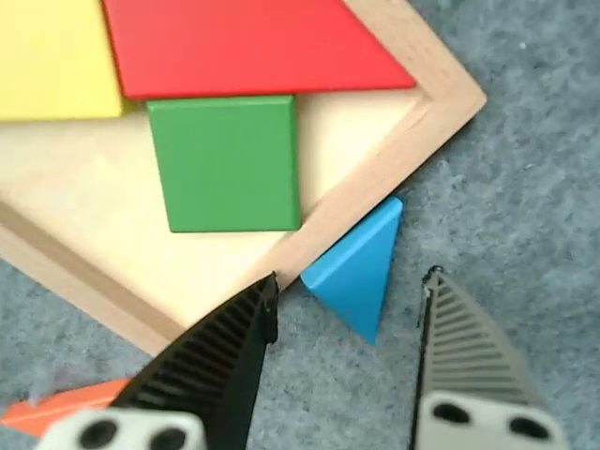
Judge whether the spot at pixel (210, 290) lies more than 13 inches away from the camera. no
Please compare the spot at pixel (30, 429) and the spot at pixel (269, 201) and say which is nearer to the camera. The spot at pixel (269, 201), I think.
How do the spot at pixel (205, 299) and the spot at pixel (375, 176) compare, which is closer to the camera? The spot at pixel (375, 176), I think.
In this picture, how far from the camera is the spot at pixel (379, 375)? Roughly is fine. 6 inches from the camera.
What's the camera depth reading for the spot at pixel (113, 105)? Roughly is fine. Depth: 4 inches.
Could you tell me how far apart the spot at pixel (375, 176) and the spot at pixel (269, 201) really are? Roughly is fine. Around 1 inch.
